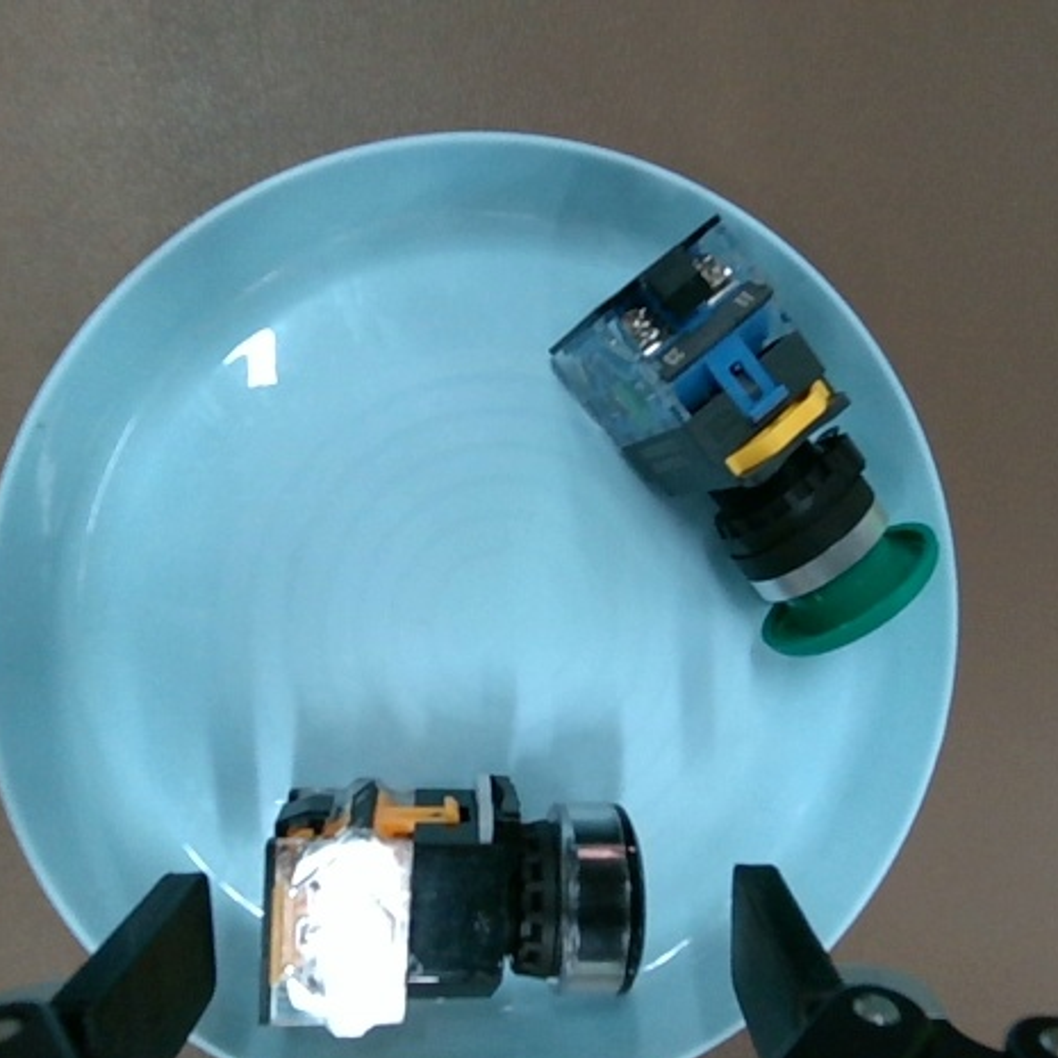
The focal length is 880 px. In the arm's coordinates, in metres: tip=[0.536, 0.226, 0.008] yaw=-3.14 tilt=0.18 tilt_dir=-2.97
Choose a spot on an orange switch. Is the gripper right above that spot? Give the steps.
Orange switch: at (449, 899)
Spot straight below the gripper: (477, 889)
Error right in the image ~ -0.007 m
Error up in the image ~ 0.003 m
Image right, in the arm's axes = (cos(yaw), sin(yaw)) = (cos(-3.14), sin(-3.14)) = (-1.000, -0.002)
Image up, in the arm's axes = (-sin(yaw), cos(yaw)) = (0.002, -1.000)
Move = error right * image right + error up * image up = -0.007 * (-1.000, -0.002) + 0.003 * (0.002, -1.000) = (0.007, -0.003) m
New position = tip + move = (0.536, 0.226) + (0.007, -0.003) = (0.543, 0.223) m
Length of the move = sqrt(0.007**2 + (-0.003)**2) = 0.008 m
Lined up (within 0.02 m)? 0.008 < 0.02, so yes
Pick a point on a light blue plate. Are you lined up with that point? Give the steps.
Light blue plate: at (367, 569)
Spot straight below the gripper: (477, 889)
Error right in the image ~ -0.019 m
Error up in the image ~ 0.059 m
Image right, in the arm's axes = (cos(yaw), sin(yaw)) = (cos(-3.14), sin(-3.14)) = (-1.000, -0.002)
Image up, in the arm's axes = (-sin(yaw), cos(yaw)) = (0.002, -1.000)
Move = error right * image right + error up * image up = -0.019 * (-1.000, -0.002) + 0.059 * (0.002, -1.000) = (0.019, -0.059) m
New position = tip + move = (0.536, 0.226) + (0.019, -0.059) = (0.555, 0.167) m
Length of the move = sqrt(0.019**2 + (-0.059)**2) = 0.062 m
Lined up (within 0.02 m)? 0.062 >= 0.02, so no
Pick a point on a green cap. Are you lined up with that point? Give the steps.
Green cap: at (856, 597)
Spot straight below the gripper: (477, 889)
Error right in the image ~ 0.073 m
Error up in the image ~ 0.052 m
Image right, in the arm's axes = (cos(yaw), sin(yaw)) = (cos(-3.14), sin(-3.14)) = (-1.000, -0.002)
Image up, in the arm's axes = (-sin(yaw), cos(yaw)) = (0.002, -1.000)
Move = error right * image right + error up * image up = 0.073 * (-1.000, -0.002) + 0.052 * (0.002, -1.000) = (-0.073, -0.052) m
New position = tip + move = (0.536, 0.226) + (-0.073, -0.052) = (0.463, 0.174) m
Length of the move = sqrt((-0.073)**2 + (-0.052)**2) = 0.090 m
Lined up (within 0.02 m)? 0.090 >= 0.02, so no
